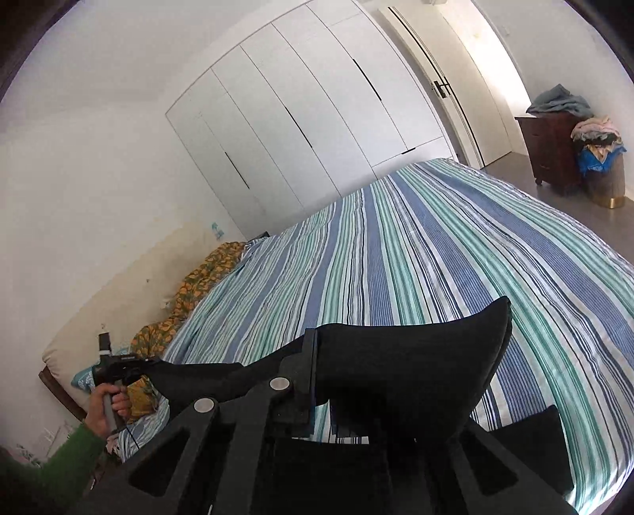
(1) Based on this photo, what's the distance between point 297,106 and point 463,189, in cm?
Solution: 185.6 cm
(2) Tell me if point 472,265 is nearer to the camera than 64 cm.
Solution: yes
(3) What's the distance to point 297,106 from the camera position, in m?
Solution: 1.912 m
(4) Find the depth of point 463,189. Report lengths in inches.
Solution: 30.4 in
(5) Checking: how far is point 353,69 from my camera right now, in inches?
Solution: 64.8 in
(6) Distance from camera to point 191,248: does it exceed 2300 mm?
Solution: no
